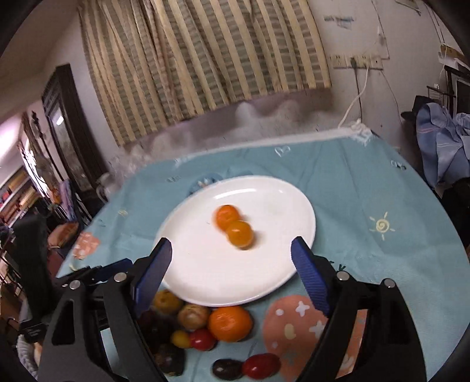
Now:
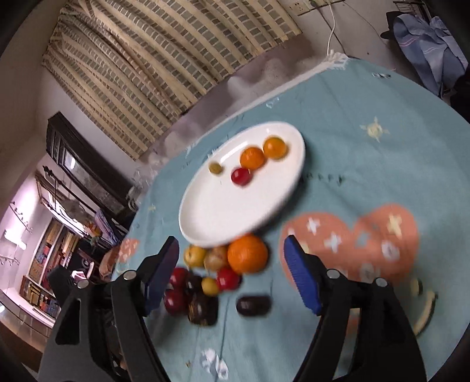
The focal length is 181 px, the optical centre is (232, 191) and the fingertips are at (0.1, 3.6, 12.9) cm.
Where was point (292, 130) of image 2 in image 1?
[303, 198]
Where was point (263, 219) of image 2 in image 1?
[257, 296]
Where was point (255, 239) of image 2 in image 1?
[241, 310]
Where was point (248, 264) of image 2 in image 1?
[230, 334]
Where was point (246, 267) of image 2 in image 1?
[228, 336]
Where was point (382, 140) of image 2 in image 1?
[386, 237]
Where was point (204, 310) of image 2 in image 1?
[172, 363]
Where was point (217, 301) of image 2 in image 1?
[184, 355]
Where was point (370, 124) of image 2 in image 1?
[379, 218]
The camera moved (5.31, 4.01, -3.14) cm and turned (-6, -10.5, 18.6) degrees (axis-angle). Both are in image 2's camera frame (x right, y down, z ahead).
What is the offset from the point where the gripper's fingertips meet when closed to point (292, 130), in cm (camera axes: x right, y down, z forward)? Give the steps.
Same point in image 1: (303, 198)
Lens distortion: small
With the camera's turn undone = (303, 198) rotated by (6, 10.5, -18.6) degrees = (340, 148)
Shift in x = 340 - 292 = 48 px
Pixels from centre = 340 - 232 = 108 px
Depth = (focal length × move right - pixels from centre × move ahead) / shift = (181 × 5.31 - 108 × (-3.14)) / 48 = (961.11 - (-339.12)) / 48 = 1300.23 / 48 = 27.1 cm
Right of the camera ≈ 9.7 cm
Down from the camera ≈ -9.9 cm
From the fingertips = (right, down, depth) - fingertips = (9.7, -9.9, 27.1) - (0.1, 3.6, 12.9) = (9.6, -13.5, 14.2) cm
Is that point where the fingertips would close? no
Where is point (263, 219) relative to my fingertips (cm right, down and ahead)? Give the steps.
Same point in image 1: (257, 296)
Lens distortion: too large to triangulate
Depth ≈ 19.6 cm
Right of the camera = (x - centre x) × depth / focal length = (263 - 232) × 19.6 / 181 = 3.4 cm
Down from the camera = (y - centre y) × depth / focal length = (219 - 191) × 19.6 / 181 = 3.0 cm
From the fingertips = (right, down, depth) - fingertips = (3.4, 3.0, 19.6) - (0.1, 3.6, 12.9) = (3.3, -0.6, 6.7) cm
Is that point where the fingertips would close? no
